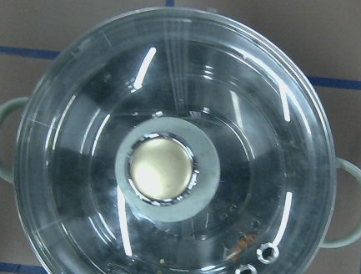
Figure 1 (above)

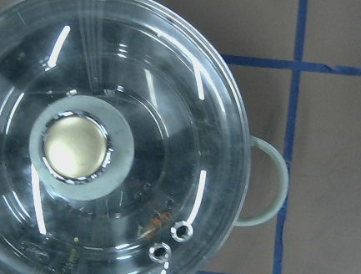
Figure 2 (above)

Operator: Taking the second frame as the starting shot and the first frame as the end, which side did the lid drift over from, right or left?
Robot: Left.
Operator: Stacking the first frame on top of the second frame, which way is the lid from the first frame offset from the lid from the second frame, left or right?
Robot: Right.
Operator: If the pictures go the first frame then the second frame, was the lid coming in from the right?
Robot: Yes.
